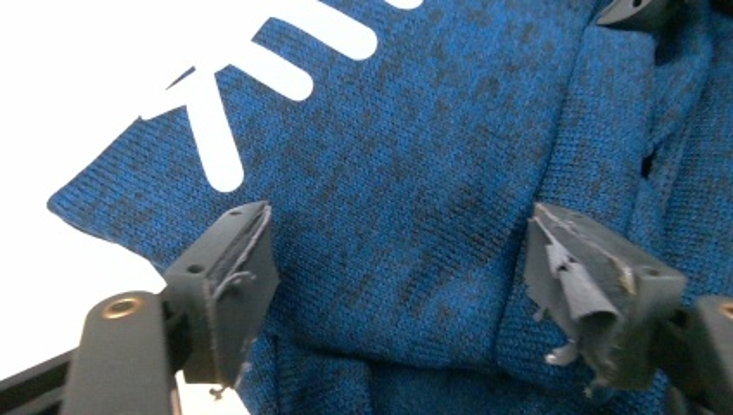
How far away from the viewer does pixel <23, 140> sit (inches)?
In camera coordinates, pixel <23, 140> has a depth of 7 in.
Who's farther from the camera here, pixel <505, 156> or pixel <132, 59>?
Looking at pixel <505, 156> and pixel <132, 59>, the one further back is pixel <132, 59>.
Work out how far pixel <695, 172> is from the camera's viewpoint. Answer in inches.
Pixel <695, 172> appears at a camera distance of 4 in.
